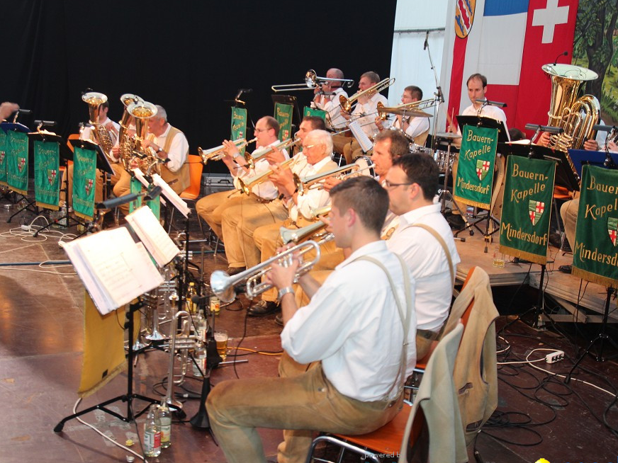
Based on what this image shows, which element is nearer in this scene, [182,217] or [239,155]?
[239,155]

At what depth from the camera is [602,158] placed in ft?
18.3

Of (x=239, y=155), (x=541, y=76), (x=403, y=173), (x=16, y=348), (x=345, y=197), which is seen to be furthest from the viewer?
(x=541, y=76)

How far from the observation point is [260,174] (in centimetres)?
645

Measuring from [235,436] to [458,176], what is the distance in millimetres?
5313

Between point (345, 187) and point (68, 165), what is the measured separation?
6.90 m

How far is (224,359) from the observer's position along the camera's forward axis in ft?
16.6

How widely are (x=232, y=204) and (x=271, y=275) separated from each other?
427cm

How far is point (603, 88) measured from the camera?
945cm

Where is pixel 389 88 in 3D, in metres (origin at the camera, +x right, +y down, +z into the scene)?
(2.06, -3.68, 17.46)

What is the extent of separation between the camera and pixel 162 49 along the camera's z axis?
41.1ft

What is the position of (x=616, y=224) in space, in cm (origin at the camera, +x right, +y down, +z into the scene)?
(234, -6, 517)

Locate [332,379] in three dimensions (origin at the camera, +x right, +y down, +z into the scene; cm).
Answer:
(10, 63, 290)

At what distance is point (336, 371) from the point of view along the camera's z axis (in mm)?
2889

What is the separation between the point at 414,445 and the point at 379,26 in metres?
12.4

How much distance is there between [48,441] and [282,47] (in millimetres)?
10807

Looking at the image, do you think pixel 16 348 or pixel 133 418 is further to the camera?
pixel 16 348

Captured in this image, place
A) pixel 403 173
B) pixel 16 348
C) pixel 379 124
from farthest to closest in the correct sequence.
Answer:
pixel 379 124 > pixel 16 348 > pixel 403 173

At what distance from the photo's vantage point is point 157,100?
1269cm

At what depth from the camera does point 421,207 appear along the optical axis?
3.96m

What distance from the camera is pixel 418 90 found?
939 cm

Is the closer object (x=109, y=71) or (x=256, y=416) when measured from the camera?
(x=256, y=416)

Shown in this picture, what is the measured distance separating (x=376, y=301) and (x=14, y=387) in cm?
288
